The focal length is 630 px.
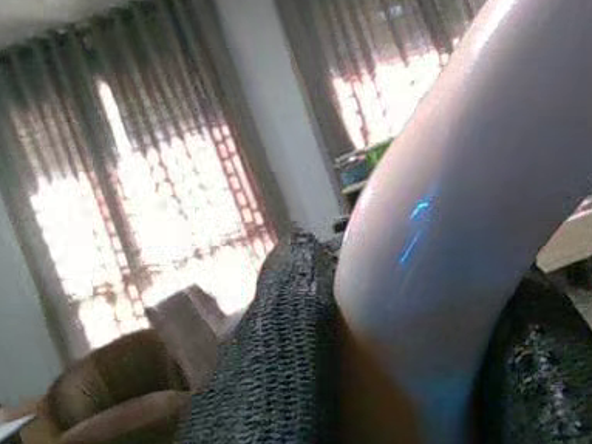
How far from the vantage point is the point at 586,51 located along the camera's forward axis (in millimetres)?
65

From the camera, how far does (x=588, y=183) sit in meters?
0.071

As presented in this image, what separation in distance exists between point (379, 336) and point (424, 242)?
12 millimetres

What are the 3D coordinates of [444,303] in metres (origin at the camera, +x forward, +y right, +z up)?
(0.070, 0.017, -0.009)

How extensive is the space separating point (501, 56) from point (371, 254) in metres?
0.027

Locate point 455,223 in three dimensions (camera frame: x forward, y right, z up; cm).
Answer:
(6.8, 1.8, 0.0)

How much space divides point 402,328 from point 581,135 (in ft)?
0.097

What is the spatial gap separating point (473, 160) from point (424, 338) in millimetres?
21

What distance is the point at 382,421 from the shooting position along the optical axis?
0.250ft

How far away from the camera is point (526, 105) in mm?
66

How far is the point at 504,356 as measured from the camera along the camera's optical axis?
6.9 centimetres

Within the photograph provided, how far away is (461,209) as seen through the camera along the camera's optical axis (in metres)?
0.068

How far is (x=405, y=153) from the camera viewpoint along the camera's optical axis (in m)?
0.074

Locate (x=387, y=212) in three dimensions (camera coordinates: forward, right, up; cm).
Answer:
(7.3, 1.1, 0.1)

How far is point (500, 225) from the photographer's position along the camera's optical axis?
0.068m

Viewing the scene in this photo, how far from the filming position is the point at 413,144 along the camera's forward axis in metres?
0.074
